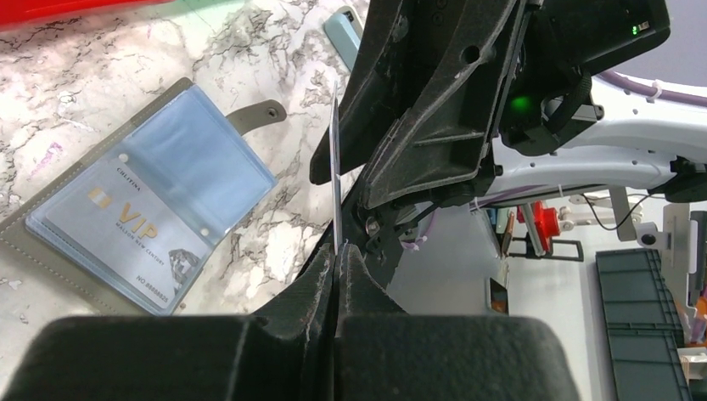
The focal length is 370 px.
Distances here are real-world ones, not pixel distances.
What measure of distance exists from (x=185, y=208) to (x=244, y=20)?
20.1 centimetres

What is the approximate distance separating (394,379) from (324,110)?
0.424 metres

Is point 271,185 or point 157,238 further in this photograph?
point 271,185

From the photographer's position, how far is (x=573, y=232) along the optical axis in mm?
2704

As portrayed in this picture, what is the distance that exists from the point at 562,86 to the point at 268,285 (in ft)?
0.909

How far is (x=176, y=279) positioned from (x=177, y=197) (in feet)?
0.185

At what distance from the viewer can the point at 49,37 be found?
22.0 cm

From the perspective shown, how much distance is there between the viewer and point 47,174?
0.207 m

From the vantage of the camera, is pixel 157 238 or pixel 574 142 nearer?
pixel 157 238

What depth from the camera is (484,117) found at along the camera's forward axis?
186mm

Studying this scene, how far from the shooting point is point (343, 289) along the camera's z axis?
9.5 centimetres

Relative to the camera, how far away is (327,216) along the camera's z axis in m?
0.405

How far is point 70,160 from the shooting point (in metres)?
0.217

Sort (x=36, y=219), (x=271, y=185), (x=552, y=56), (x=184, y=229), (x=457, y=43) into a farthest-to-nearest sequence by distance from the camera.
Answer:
(x=271, y=185) > (x=184, y=229) > (x=552, y=56) > (x=36, y=219) > (x=457, y=43)

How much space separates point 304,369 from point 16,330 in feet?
0.705

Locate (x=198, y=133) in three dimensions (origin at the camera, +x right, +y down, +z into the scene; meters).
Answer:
(-0.109, -0.047, 0.260)

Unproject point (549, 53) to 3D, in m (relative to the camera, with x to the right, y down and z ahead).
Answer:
(0.125, -0.094, 0.232)

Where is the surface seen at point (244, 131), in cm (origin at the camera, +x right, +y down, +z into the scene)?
(-9.5, -6.0, 32.0)

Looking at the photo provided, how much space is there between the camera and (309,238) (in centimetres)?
37.4

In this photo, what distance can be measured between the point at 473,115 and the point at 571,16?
0.097 meters

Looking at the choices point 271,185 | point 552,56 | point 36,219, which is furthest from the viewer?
point 271,185

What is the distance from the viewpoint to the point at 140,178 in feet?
0.778

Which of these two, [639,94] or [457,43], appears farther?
[639,94]
